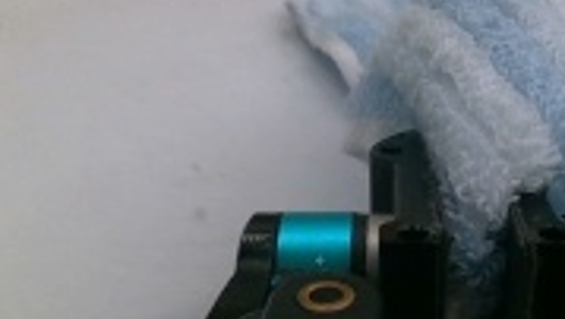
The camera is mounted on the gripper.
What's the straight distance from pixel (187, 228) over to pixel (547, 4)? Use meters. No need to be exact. 0.08 meters
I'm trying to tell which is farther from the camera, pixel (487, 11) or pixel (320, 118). Pixel (320, 118)
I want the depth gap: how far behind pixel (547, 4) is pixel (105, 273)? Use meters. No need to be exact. 0.03 meters
